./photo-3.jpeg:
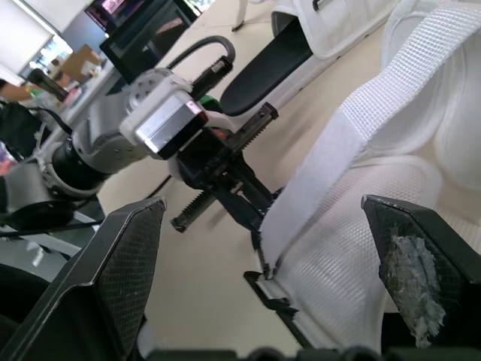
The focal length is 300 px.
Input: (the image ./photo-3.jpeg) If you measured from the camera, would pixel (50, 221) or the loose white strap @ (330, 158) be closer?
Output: loose white strap @ (330, 158)
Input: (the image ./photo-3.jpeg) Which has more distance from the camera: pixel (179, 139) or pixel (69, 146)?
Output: pixel (69, 146)
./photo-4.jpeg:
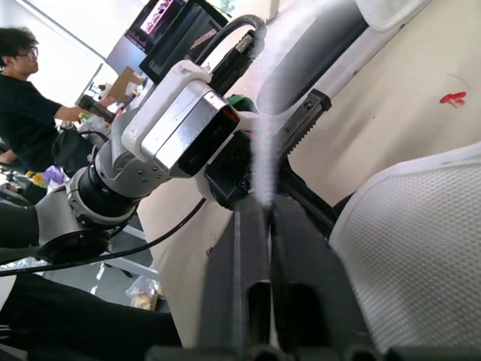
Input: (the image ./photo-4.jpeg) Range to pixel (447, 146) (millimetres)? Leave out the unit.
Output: 164
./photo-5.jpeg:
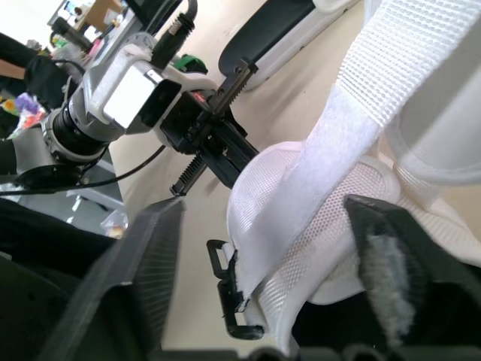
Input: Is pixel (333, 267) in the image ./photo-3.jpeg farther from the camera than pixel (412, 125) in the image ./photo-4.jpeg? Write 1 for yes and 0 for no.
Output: 0
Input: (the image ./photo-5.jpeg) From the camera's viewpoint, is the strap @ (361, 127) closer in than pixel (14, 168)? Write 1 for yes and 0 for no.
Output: 1
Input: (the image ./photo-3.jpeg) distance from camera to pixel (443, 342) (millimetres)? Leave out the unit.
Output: 64
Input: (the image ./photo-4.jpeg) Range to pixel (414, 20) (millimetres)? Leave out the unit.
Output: 228
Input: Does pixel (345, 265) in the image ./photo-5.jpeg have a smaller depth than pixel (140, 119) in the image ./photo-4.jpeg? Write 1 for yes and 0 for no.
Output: 1
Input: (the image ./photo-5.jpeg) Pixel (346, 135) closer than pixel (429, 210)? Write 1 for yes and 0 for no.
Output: 1
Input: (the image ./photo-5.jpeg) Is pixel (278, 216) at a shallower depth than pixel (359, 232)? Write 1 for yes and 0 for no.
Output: 0
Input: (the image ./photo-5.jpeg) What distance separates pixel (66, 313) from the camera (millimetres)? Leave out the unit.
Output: 61
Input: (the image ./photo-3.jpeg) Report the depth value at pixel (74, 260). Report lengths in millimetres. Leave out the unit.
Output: 64
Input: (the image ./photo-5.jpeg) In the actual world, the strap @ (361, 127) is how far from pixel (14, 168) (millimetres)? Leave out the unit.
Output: 359
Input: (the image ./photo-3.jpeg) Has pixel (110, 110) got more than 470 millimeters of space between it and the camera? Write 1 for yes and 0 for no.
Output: 0
